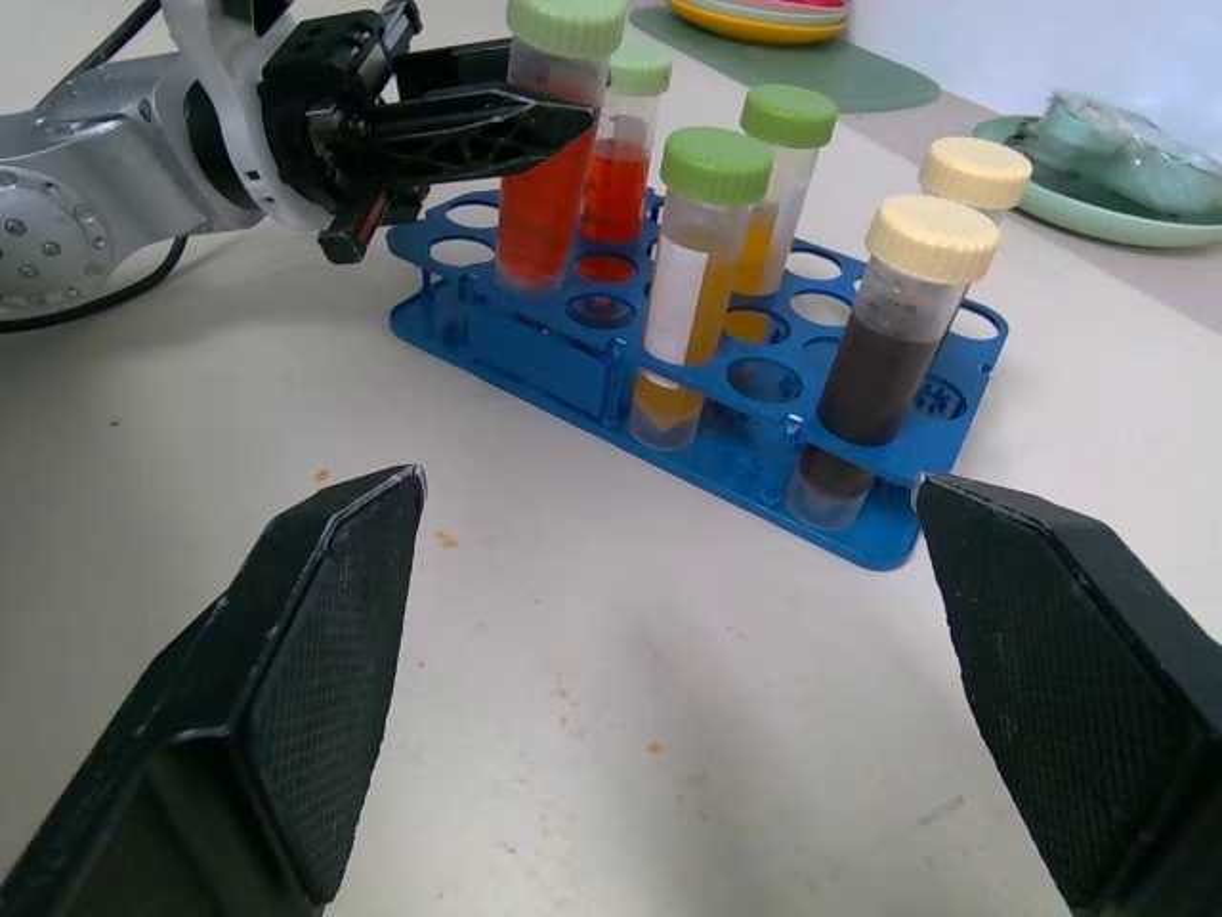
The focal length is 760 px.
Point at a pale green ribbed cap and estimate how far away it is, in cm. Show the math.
Pixel: (583, 29)
Edge pixels: (510, 29), (623, 29)
Apparent size = 623 - 510 = 113 px
Physical size ~ 3.8 cm
Depth = focal length * physical size / apparent size = 760 * 3.8 / 113 = 25.6 cm
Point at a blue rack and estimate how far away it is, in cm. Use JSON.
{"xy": [566, 352], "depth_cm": 28.9}
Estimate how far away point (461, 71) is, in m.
0.271
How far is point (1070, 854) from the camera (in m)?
0.069
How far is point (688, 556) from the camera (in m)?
0.262
